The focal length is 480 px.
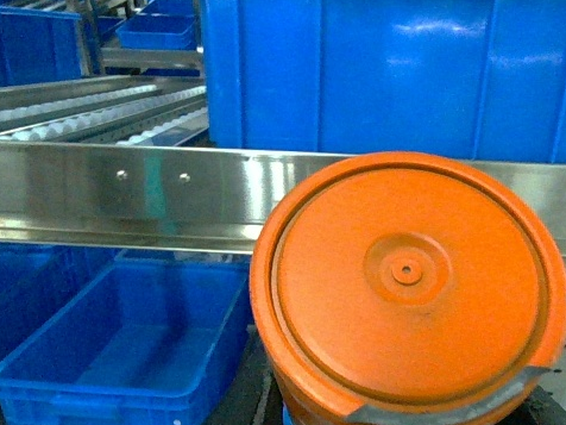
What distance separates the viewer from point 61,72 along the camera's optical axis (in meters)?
1.235

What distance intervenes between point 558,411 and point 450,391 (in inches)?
0.92

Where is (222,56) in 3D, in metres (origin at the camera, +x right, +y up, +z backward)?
(-0.049, 0.128, -0.408)

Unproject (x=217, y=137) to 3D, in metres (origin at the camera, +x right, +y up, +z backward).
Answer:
(-0.058, 0.066, -0.438)

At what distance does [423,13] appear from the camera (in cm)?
37.1

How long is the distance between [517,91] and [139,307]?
0.968 metres

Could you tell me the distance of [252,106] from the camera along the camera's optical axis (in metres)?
0.419

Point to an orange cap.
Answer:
(409,283)

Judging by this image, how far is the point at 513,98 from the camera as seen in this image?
0.385 metres

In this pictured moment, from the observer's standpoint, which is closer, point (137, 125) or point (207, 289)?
point (137, 125)

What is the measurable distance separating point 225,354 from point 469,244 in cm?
85.8

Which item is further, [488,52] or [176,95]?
[176,95]

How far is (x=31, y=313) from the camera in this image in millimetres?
1057

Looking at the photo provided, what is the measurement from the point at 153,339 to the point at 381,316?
1106mm

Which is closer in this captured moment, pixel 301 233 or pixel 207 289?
pixel 301 233

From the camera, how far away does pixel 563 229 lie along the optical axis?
1.330ft

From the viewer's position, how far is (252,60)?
0.404 meters

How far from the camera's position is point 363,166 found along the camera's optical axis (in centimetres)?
7.0
